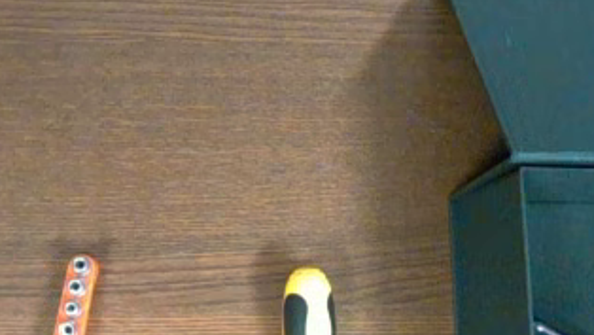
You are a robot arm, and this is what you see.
What's the range from the camera to pixel (61, 282)?
Answer: 352 millimetres
What's the range from the camera to pixel (358, 243)?
Answer: 385 millimetres
What's the range from the camera to pixel (29, 4)?
Answer: 397 millimetres
What's the range from the camera to pixel (182, 127)?
Answer: 389 millimetres
What's the range from the camera to pixel (350, 226)?
Answer: 387 millimetres
